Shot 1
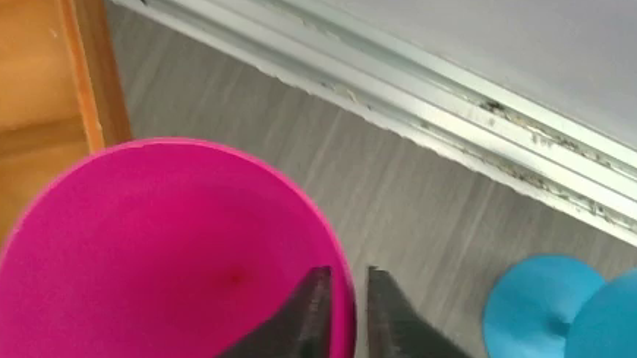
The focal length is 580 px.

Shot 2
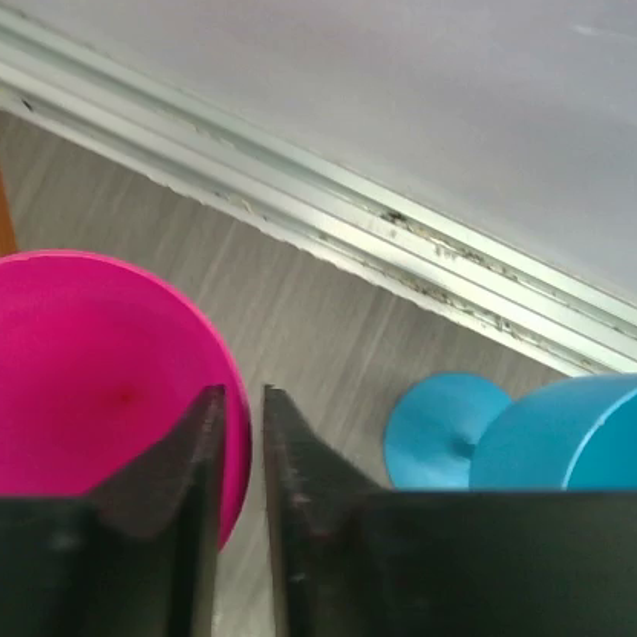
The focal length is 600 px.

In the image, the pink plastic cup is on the left.
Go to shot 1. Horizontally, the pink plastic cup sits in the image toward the left.
